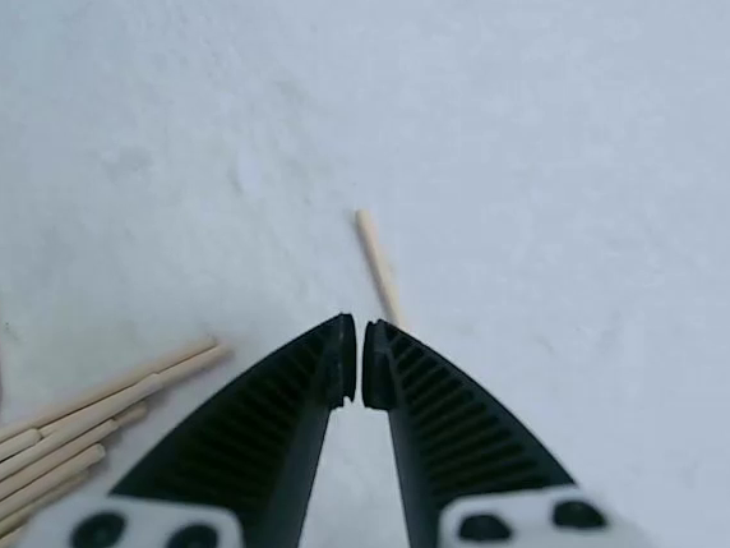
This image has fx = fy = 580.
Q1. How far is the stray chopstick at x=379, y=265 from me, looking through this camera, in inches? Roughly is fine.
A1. 8 inches

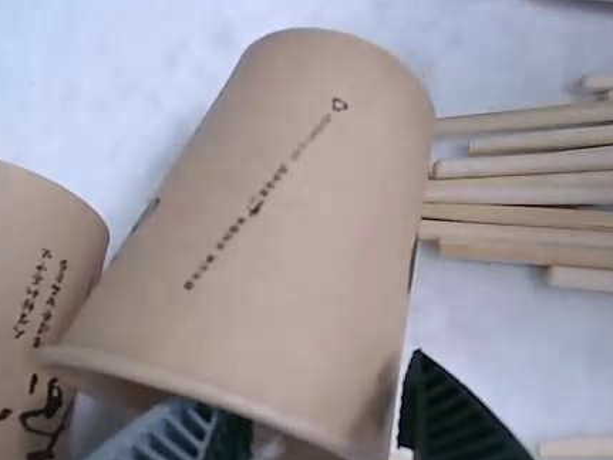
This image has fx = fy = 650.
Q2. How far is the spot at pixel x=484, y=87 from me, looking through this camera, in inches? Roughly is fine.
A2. 7 inches

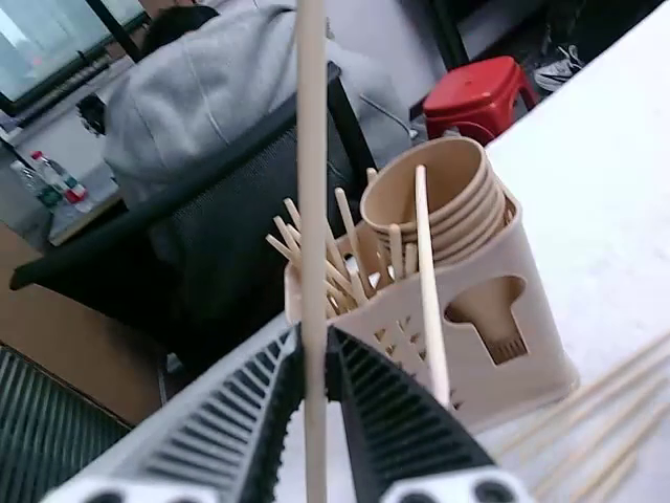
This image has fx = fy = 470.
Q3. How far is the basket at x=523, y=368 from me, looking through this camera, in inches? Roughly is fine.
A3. 12 inches

